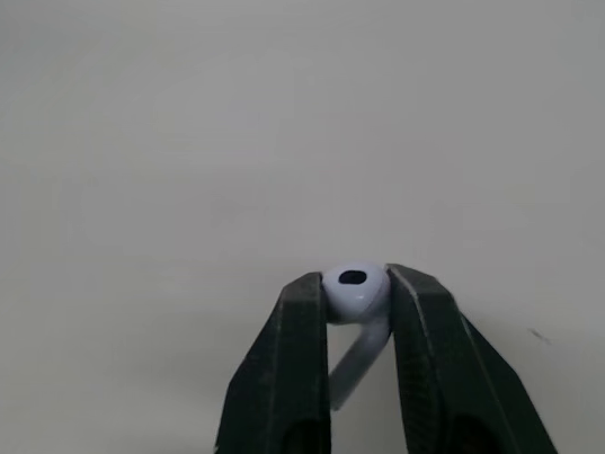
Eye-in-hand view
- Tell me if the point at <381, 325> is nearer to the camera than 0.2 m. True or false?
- True
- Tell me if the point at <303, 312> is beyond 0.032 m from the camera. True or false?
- True
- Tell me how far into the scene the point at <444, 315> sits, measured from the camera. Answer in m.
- 0.071 m
